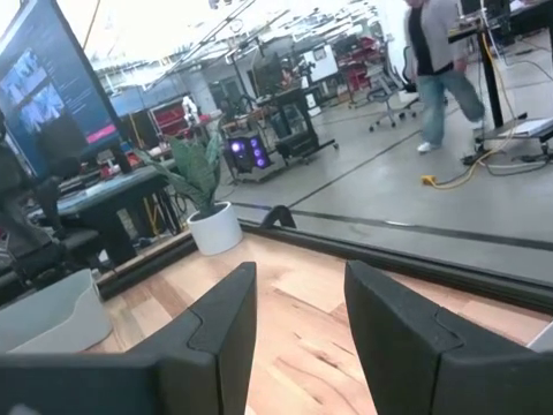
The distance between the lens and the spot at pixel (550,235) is 1.83 m.
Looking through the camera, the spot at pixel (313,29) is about 5.08 m away.
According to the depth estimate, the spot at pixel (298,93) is 4.54 m from the camera.
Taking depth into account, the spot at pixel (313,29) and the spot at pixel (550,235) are 4.21 m apart.
